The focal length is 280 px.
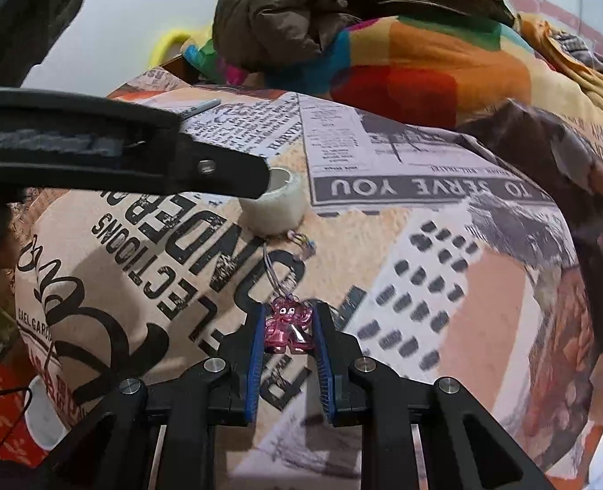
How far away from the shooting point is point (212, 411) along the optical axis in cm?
6.2

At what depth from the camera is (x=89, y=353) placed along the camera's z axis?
12.3cm

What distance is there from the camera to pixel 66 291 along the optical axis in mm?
152

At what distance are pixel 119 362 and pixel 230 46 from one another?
39.3 cm

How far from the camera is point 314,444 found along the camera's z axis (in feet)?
0.31

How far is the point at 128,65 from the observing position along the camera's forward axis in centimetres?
86.4

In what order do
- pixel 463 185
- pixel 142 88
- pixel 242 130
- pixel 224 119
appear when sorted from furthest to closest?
pixel 142 88, pixel 224 119, pixel 242 130, pixel 463 185

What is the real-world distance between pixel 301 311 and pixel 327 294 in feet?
0.05

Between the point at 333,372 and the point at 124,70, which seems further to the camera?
the point at 124,70

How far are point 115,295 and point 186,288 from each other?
55 mm

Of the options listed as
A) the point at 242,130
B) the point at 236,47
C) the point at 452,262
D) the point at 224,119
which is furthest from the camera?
the point at 236,47

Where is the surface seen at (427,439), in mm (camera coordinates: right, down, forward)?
(37, 54, 58)

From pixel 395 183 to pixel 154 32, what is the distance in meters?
1.37

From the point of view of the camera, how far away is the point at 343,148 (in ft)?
0.68

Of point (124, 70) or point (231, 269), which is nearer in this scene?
point (231, 269)

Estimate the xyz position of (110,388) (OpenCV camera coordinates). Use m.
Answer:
(-0.104, 0.080, 0.110)

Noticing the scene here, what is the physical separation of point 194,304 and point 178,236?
54mm

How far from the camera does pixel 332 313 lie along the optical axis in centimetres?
13.0

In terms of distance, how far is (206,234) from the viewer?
0.17 m

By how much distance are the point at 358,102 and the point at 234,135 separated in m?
0.18

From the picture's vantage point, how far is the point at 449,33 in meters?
0.24

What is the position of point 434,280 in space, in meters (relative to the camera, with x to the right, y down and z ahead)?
(0.070, 0.019, 0.134)

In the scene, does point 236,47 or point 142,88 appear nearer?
point 236,47
